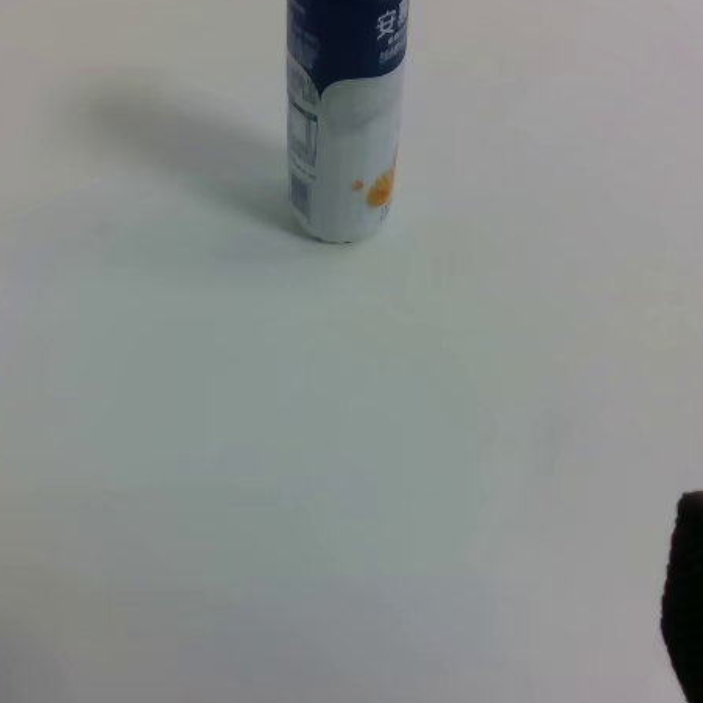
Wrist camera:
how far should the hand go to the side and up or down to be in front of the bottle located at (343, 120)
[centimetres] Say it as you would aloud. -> Two centimetres right, two centimetres up
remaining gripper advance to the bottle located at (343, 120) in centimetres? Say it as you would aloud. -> Twenty-five centimetres
